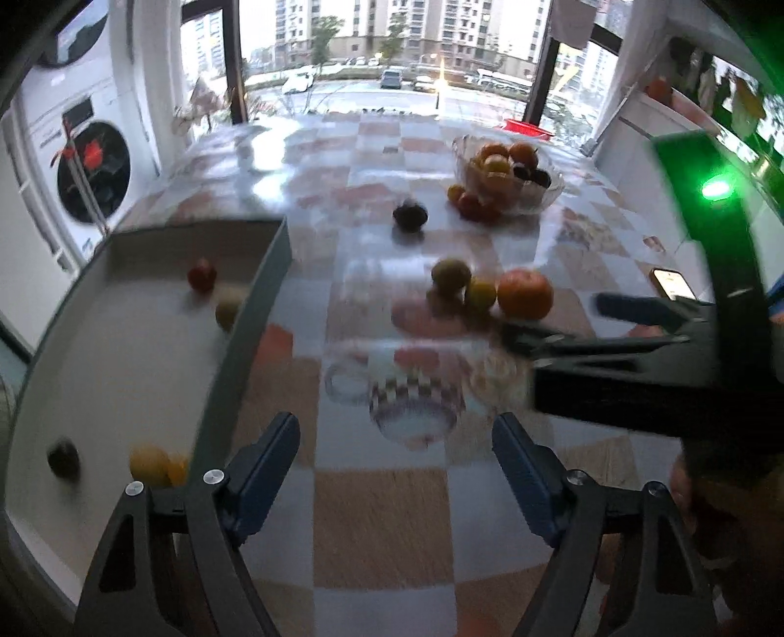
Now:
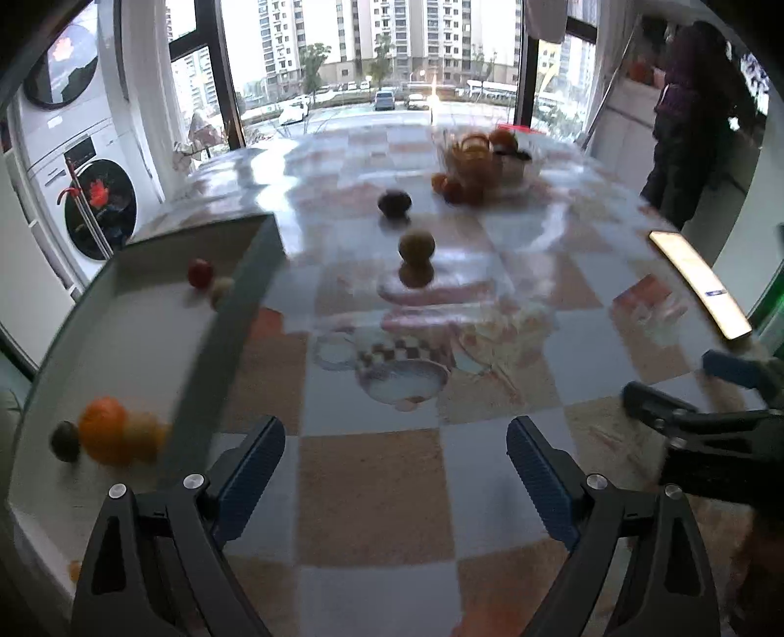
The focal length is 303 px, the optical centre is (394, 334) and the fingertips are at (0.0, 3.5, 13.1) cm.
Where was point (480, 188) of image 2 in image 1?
[497, 208]
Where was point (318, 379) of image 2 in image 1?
[331, 413]
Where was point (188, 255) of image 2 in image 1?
[190, 250]
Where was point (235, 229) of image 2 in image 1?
[244, 230]
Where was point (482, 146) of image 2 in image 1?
[503, 163]
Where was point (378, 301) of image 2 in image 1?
[390, 328]
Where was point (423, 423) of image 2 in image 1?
[432, 463]
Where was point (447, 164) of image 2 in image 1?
[466, 177]
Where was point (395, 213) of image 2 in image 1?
[410, 227]
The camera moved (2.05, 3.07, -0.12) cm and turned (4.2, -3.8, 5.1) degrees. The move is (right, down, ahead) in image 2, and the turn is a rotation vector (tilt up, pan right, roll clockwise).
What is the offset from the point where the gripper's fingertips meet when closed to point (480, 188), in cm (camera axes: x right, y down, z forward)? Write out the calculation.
Match in image 1: (497, 208)
Lens distortion: too large to triangulate
Estimated depth: about 25.9 cm
Right of the camera: about 8.3 cm
Down from the camera: about -14.0 cm
Offset = (right, down, depth) - fingertips = (8.3, -14.0, 25.9) - (0.0, 3.5, 13.1) = (8.3, -17.5, 12.8) cm
If I closed now, would that point be between the fingertips? no
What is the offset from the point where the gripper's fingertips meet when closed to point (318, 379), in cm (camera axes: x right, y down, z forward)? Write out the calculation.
Match in image 1: (331, 413)
Lens distortion: small
With the camera's turn undone = (331, 413) rotated by (-4.2, 3.8, -5.1) degrees = (359, 441)
Shift in y = 441 - 379 = 62 px
Pixels from centre = 441 - 334 = 107 px
Depth = (focal length * move down - pixels from centre * move ahead) / shift = (303 * 3.07 - 107 * (-0.12)) / 62 = (930.21 - (-12.84)) / 62 = 943.05 / 62 = 15.2 cm
Right of the camera = (x - centre x) * depth / focal length = (318 - 394) * 15.2 / 303 = -3.8 cm
Down from the camera = (y - centre y) * depth / focal length = (379 - 334) * 15.2 / 303 = 2.3 cm
Offset = (right, down, depth) - fingertips = (-3.8, 2.3, 15.2) - (0.0, 3.5, 13.1) = (-3.8, -1.2, 2.1) cm
If I closed now, would that point be between the fingertips? no
